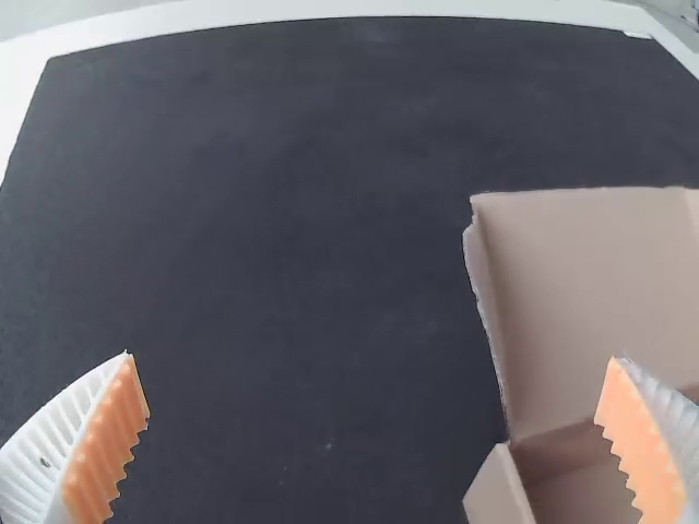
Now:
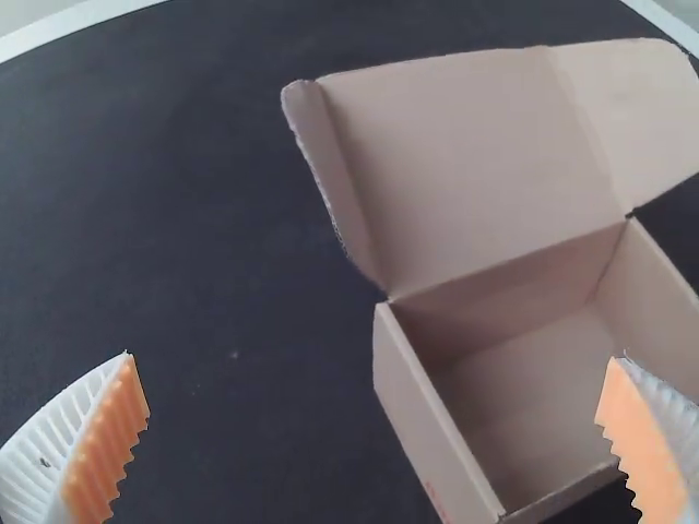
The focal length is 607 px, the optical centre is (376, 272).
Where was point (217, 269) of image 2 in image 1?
[314, 350]
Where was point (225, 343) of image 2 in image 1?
[316, 433]
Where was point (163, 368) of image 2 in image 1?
[247, 448]
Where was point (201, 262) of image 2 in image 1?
[296, 339]
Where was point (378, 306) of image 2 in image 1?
[498, 446]
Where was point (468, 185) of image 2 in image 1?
[599, 331]
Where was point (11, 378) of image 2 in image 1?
hidden
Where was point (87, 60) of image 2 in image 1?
[179, 71]
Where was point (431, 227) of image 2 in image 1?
[561, 372]
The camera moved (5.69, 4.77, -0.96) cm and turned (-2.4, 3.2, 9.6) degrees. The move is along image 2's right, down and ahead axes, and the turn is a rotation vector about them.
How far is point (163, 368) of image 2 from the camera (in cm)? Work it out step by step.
In image 1: (247, 448)
Lens distortion: too large to triangulate
Depth: about 37.4 cm
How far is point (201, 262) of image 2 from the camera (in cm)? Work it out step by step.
In image 1: (296, 339)
Lens distortion: too large to triangulate
Depth: about 43.3 cm
